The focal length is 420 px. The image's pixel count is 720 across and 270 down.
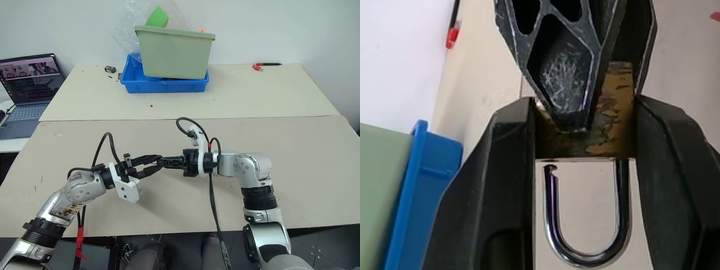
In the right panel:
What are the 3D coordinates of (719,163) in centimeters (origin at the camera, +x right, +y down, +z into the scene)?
(3.0, 0.5, 7.0)

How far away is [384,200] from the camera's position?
0.445 m

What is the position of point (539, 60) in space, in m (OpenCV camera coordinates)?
(0.000, -0.016, 0.088)

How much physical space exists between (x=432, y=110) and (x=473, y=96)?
0.221m

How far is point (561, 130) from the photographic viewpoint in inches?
3.44

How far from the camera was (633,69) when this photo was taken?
10.2 centimetres

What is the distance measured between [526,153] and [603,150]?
0.069 ft

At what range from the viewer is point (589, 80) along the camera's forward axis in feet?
0.277

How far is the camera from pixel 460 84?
62.2 cm

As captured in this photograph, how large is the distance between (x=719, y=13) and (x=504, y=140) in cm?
14.7

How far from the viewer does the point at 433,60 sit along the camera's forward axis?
78.2cm

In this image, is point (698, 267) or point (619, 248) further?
point (619, 248)

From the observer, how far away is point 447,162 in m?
0.493

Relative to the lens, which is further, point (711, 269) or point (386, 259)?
point (386, 259)

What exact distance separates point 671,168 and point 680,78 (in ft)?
0.445

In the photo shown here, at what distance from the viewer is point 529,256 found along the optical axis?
0.065 m

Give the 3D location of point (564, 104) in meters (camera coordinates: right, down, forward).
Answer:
(0.005, -0.007, 0.087)

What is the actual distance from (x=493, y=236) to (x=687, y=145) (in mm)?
36

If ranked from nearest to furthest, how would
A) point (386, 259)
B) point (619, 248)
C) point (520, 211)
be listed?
1. point (520, 211)
2. point (619, 248)
3. point (386, 259)

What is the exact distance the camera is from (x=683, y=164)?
0.226ft

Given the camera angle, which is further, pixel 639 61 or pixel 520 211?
pixel 639 61

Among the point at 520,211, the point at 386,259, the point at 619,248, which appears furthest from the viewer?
the point at 386,259

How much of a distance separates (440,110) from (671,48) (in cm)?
54.6
